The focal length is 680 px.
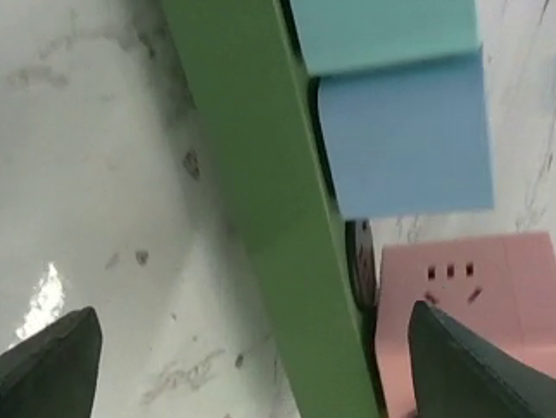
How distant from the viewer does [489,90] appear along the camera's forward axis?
0.400 m

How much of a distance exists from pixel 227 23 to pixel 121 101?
0.043 meters

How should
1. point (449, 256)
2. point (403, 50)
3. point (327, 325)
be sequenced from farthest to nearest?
point (449, 256), point (327, 325), point (403, 50)

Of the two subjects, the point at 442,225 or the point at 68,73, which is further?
the point at 442,225

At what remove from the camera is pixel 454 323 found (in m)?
0.128

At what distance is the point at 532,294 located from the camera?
0.210m

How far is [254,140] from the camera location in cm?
18.0

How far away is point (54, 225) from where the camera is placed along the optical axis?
179 mm

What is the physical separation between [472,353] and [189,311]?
13.3 centimetres

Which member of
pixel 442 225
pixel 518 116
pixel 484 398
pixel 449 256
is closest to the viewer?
pixel 484 398

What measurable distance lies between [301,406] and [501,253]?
86 mm

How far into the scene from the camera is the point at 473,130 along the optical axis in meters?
0.172

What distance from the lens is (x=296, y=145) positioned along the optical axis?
17.8 centimetres

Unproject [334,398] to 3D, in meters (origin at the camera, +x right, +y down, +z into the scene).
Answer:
(0.019, 0.064, 0.226)

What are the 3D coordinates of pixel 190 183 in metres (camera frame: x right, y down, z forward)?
(-0.028, -0.008, 0.218)

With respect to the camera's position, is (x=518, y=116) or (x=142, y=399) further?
(x=518, y=116)

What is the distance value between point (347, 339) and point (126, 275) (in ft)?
0.232

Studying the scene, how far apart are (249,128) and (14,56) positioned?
0.198 feet

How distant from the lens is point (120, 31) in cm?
18.5

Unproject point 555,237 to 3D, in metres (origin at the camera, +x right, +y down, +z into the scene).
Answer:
(0.233, 0.024, 0.575)

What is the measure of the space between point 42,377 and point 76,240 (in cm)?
8.3

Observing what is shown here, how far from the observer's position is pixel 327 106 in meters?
0.177

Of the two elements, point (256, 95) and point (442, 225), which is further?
point (442, 225)
